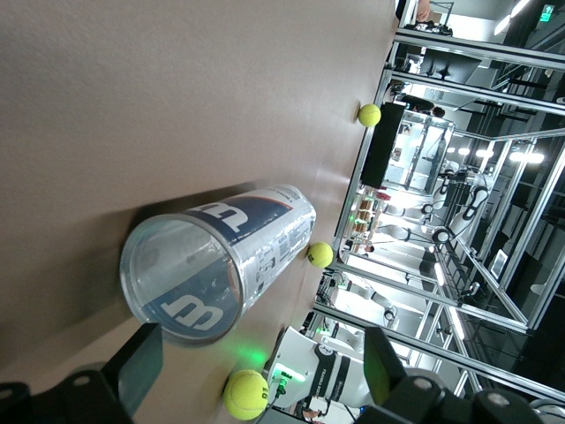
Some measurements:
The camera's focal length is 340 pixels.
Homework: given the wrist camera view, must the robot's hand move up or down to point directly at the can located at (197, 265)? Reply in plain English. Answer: Per the wrist feed, pointing the jaws at the can located at (197, 265) needs a move up.
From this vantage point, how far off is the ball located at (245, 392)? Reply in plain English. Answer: From the lens, the ball located at (245, 392) is about 47.8 centimeters away.
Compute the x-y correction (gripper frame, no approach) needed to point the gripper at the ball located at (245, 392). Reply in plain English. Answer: Aligning the claw with the ball located at (245, 392) in the gripper's own frame takes 4.6 centimeters to the left and 21.3 centimeters down.
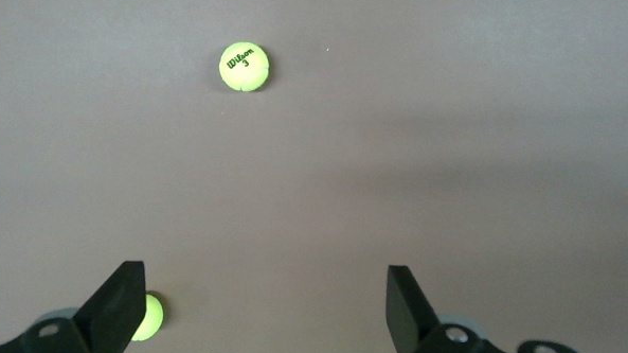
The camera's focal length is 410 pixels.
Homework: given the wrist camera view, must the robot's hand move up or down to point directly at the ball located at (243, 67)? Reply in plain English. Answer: Per the wrist feed, pointing the jaws at the ball located at (243, 67) needs a move up.
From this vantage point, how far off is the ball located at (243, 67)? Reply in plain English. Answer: From the lens, the ball located at (243, 67) is about 55.0 centimeters away.
